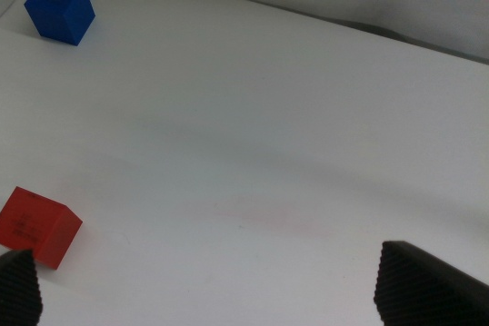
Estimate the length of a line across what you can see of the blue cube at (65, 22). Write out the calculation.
True size: about 6.5 cm
Edges: (33, 22), (90, 22)
Size in the image = 90 - 33 = 57 px
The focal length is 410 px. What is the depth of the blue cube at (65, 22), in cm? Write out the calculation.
Distance from the camera = focal length * true size / size in the image = 410 * 6.5 / 57 = 46.8 cm
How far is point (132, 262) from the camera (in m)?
0.39
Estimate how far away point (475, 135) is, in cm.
42.5
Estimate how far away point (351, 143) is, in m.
0.43
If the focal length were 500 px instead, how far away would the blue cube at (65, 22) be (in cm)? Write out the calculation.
Distance from the camera = focal length * true size / size in the image = 500 * 6.5 / 57 = 57.0 cm
